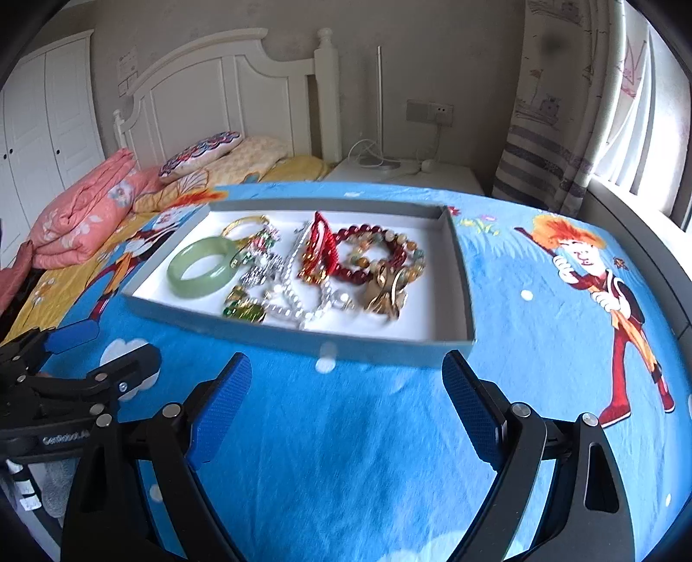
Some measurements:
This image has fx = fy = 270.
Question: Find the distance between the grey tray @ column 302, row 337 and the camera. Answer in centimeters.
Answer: 15.7 centimeters.

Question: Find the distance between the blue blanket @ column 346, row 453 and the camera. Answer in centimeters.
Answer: 12.5 centimeters.

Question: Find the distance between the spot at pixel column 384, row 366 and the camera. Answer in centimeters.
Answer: 16.5 centimeters.

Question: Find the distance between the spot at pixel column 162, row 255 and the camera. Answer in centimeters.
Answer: 23.5 centimeters.

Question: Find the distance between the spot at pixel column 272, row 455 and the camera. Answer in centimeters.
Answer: 12.4 centimeters.

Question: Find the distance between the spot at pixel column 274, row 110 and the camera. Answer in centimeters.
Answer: 91.0 centimeters.

